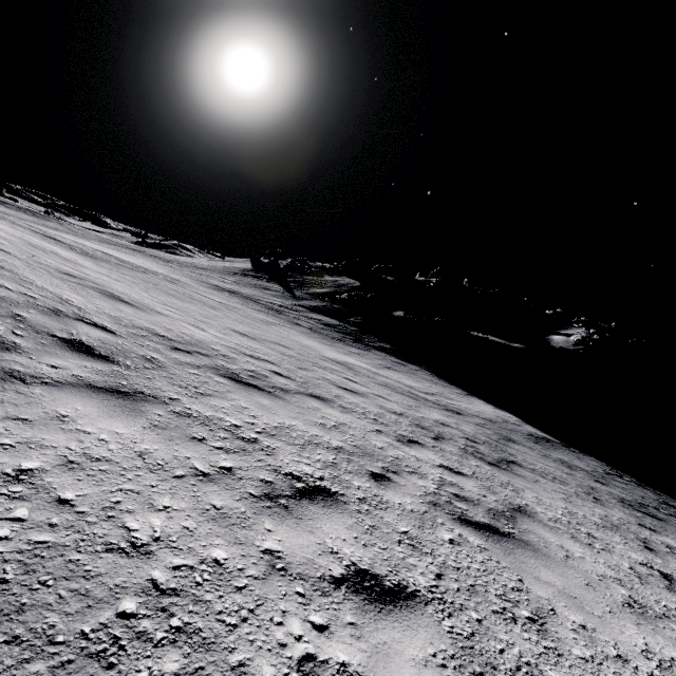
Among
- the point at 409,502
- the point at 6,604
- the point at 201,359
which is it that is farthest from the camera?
the point at 201,359

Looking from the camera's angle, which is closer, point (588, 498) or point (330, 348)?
point (588, 498)

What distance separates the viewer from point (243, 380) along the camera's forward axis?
237 inches

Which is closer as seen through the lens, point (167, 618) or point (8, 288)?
point (167, 618)

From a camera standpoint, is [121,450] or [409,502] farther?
[409,502]

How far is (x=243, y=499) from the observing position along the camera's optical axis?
261 cm

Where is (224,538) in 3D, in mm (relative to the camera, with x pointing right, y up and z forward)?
(-718, -1266, 2139)

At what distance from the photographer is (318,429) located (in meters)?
5.13

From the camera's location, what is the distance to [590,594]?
3.53m

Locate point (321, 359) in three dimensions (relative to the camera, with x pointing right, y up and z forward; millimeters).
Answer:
(-657, -868, 13555)

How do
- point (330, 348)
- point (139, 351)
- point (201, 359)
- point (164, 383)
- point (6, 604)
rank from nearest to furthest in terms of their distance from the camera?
point (6, 604)
point (164, 383)
point (139, 351)
point (201, 359)
point (330, 348)

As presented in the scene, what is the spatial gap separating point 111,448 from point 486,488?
562cm

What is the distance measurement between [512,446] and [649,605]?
8.52 metres

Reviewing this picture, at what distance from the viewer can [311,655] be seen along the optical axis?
1.66 m

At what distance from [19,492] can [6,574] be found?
1.72 feet

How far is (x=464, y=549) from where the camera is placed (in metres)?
3.35

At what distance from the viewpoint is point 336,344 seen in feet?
68.0

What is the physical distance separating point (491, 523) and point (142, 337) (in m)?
6.03

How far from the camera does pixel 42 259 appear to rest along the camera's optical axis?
8250 mm

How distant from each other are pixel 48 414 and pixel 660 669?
5.29 m

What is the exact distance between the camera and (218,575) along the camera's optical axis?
186 centimetres

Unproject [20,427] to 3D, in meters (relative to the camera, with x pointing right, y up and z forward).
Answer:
(-2.17, -0.61, 2.31)

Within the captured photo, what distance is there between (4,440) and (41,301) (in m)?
3.52
